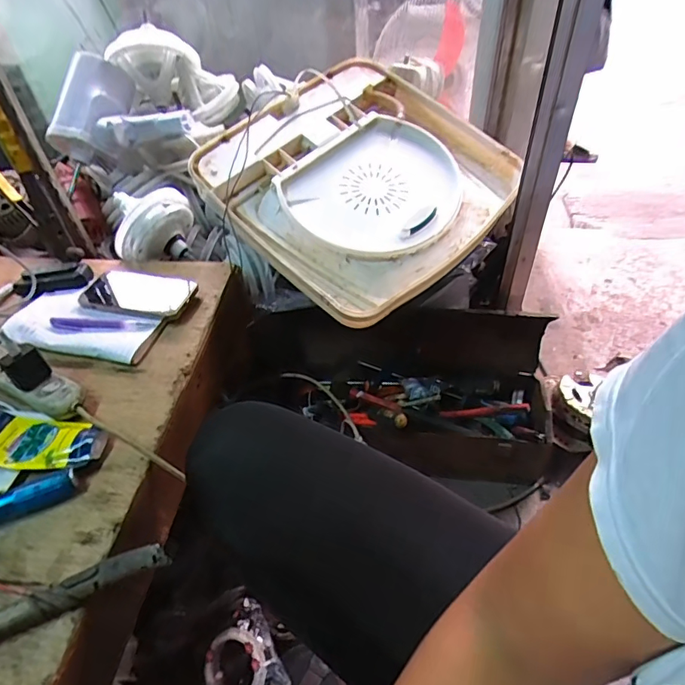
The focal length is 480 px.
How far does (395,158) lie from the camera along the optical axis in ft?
2.531

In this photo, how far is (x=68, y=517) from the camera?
1.586 feet

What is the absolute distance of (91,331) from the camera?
0.646 metres

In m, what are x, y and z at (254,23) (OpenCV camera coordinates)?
(-0.184, -0.671, 1.009)

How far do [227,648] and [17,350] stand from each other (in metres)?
0.456

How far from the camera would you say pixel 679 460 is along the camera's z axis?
0.174 meters

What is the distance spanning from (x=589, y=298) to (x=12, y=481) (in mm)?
1234

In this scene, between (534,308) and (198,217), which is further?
(534,308)

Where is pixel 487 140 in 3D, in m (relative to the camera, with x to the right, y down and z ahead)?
(0.234, -0.327, 0.774)

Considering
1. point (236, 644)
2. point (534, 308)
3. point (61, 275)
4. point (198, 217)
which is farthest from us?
point (534, 308)

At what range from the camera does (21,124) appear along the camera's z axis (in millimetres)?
677

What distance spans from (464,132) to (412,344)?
1.208 feet

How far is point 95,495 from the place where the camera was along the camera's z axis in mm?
499

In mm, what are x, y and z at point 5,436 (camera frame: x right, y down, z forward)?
(-375, 104, 534)

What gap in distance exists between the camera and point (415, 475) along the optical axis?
48.5 centimetres

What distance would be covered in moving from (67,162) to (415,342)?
752 mm

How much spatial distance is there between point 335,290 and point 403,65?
763 millimetres

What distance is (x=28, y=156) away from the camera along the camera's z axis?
702 millimetres

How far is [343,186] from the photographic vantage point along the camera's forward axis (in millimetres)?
750

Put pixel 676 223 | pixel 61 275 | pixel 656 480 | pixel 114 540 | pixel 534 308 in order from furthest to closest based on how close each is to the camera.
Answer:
pixel 676 223 > pixel 534 308 > pixel 61 275 > pixel 114 540 > pixel 656 480

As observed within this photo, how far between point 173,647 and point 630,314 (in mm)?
1176

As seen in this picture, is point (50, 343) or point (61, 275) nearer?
point (50, 343)

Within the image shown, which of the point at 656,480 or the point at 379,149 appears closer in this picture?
the point at 656,480
